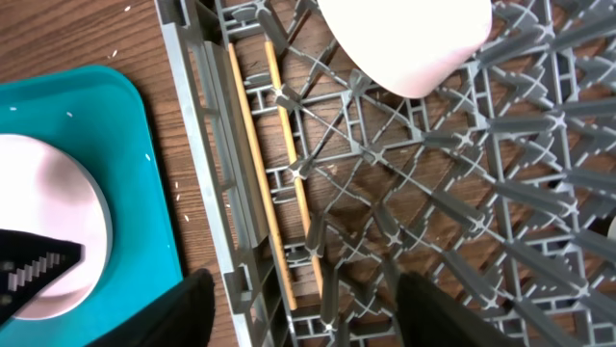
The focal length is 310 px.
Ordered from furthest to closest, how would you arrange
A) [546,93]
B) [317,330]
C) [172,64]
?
[317,330], [546,93], [172,64]

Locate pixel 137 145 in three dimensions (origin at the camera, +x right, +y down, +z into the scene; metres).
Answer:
(-0.164, -0.026, 0.303)

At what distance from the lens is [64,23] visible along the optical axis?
30.0 centimetres

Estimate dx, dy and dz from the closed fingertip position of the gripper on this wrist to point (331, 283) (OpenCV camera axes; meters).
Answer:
(0.022, 0.059, 0.166)

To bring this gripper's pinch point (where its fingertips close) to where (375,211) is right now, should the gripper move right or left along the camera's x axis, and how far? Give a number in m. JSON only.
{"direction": "right", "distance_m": 0.057}

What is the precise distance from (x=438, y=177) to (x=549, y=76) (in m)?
0.116

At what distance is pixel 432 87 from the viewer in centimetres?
19.0

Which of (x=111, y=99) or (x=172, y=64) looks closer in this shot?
(x=172, y=64)

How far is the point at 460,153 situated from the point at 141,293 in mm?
336

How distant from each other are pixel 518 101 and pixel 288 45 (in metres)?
0.196

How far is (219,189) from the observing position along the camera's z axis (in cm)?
20.4

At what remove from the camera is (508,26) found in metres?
0.239

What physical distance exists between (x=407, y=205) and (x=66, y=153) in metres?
0.335

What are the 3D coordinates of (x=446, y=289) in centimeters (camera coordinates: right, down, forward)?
(13.1, 11.0, 29.0)

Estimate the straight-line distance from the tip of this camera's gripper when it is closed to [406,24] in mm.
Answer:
135

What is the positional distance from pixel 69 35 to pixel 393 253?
372 millimetres

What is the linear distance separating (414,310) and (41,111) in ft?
1.259

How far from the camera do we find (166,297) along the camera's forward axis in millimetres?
74

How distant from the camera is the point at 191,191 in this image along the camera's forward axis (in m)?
0.305

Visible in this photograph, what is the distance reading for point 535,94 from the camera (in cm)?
24.1

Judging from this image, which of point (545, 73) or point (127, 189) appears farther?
point (127, 189)

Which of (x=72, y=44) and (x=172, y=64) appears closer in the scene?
(x=172, y=64)

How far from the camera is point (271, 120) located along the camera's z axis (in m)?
0.285

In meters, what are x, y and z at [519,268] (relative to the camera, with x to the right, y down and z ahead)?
(0.187, 0.084, 0.270)

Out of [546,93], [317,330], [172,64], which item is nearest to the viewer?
[172,64]

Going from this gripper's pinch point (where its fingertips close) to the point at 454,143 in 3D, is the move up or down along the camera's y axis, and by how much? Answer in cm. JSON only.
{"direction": "up", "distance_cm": 5.2}

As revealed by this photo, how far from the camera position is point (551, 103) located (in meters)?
0.246
